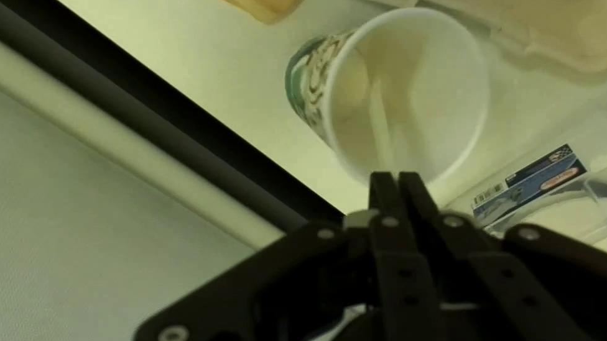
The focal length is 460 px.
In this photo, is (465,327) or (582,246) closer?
(465,327)

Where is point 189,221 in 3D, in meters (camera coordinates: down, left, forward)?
(0.042, 0.095, 0.385)

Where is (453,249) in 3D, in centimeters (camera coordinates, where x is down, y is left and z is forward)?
(2.0, -3.7, 11.4)

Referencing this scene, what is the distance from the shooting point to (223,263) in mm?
385

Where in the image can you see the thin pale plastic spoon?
[380, 122]

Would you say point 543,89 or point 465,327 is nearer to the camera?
point 465,327

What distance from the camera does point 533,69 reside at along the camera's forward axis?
0.321 meters

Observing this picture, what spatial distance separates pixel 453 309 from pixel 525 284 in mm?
15

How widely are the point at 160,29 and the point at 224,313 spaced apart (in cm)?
26.2

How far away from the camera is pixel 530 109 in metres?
0.340

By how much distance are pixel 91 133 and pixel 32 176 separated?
6.6 centimetres

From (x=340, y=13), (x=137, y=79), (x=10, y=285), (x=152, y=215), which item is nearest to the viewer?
(x=10, y=285)

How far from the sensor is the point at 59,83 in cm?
36.0

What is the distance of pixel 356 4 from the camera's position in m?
0.294

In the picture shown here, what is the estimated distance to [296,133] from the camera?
0.356m

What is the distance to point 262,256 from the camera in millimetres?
111

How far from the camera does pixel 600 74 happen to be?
0.323 metres

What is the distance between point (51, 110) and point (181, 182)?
11.4 cm
